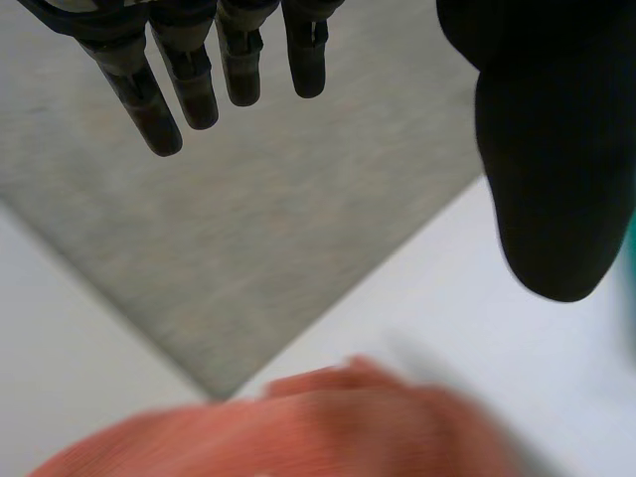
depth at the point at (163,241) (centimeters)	54
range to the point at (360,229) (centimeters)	59
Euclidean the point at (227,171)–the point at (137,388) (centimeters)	32
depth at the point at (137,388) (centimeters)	53
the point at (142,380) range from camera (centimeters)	53
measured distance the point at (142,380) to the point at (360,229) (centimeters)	37
